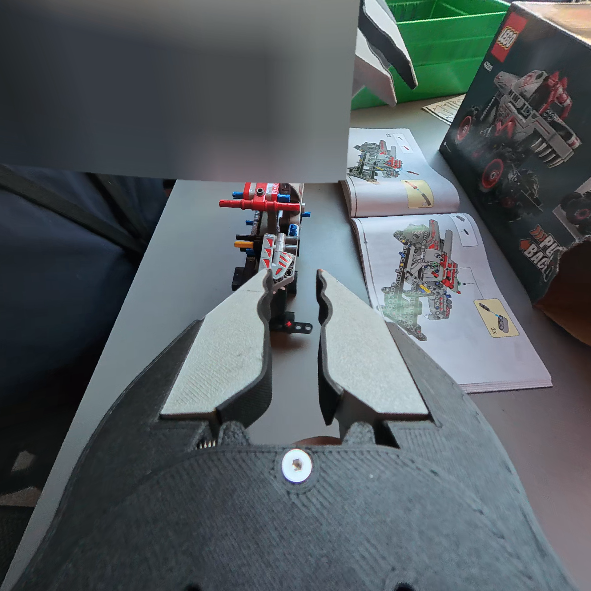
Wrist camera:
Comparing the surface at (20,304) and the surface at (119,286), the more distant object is the surface at (119,286).
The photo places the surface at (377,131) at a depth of 38.3 cm.
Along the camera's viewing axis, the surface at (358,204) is 27.8 cm out.
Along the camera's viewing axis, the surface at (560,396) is 19.1 cm out.
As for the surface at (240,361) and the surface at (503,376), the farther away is the surface at (503,376).
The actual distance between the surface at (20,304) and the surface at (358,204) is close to 31.4 cm.
